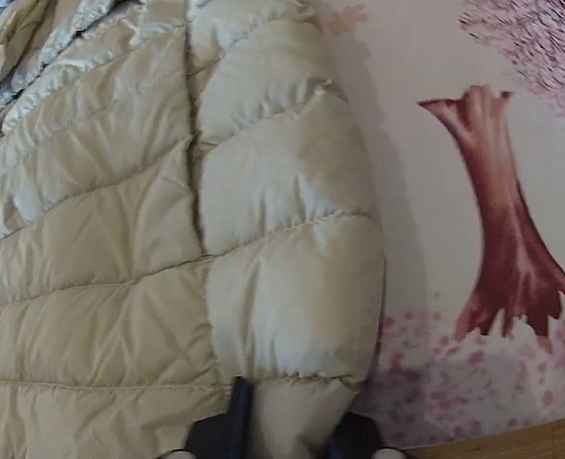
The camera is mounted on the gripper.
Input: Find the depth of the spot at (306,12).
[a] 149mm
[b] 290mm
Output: a
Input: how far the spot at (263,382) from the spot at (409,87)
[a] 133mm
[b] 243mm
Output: a
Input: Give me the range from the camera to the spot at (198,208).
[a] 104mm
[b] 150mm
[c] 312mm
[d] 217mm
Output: b
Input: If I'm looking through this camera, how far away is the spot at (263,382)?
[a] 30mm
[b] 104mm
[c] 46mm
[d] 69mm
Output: b
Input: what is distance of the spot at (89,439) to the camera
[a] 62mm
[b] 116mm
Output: b
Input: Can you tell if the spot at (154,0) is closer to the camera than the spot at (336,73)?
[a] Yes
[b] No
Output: b
